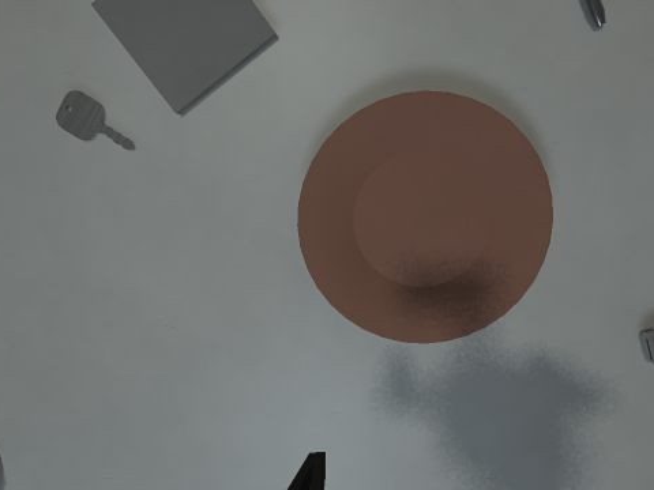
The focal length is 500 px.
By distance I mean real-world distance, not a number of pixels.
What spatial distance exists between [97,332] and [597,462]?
0.369 meters

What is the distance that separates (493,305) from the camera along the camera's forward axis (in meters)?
0.322

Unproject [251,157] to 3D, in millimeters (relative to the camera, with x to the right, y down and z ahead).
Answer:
(-49, -57, 331)

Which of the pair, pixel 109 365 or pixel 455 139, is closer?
pixel 455 139

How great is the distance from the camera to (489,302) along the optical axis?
32.3 centimetres

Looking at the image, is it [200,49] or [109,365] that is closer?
[200,49]

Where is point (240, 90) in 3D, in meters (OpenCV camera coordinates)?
(-0.055, -0.098, 0.323)

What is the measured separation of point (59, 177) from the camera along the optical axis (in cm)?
34.2

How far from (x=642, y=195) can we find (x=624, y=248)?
0.119 ft

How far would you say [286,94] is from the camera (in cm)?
32.2

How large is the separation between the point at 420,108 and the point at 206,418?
26.1cm

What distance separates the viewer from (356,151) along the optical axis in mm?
314

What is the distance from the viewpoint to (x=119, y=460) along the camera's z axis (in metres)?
0.379

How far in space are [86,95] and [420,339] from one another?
10.45 inches

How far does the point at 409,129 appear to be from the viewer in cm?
31.0

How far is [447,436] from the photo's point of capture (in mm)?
358

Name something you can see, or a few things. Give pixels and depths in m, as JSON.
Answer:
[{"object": "tile", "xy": [187, 41], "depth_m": 0.312}, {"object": "key", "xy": [87, 119], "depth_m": 0.330}, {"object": "plate", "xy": [425, 217], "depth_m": 0.326}]
